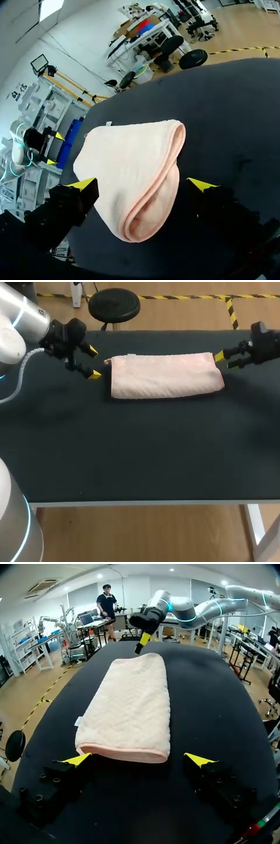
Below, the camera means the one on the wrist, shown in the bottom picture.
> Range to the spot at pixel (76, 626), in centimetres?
about 208.2 cm
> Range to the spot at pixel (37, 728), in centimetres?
about 25.0 cm
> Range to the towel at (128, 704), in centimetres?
about 26.8 cm
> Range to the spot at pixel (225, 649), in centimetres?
about 267.0 cm
